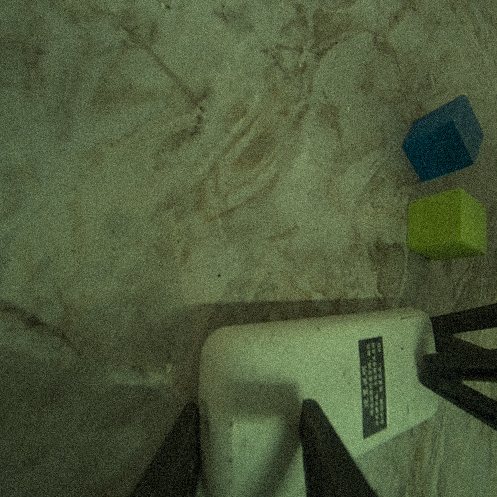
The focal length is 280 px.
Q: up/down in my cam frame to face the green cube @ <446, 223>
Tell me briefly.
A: Up, as the camera sees it.
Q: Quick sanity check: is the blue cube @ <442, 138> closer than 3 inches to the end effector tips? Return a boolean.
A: false
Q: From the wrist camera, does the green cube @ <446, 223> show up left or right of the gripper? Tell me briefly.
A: Right, as far as I can tell.
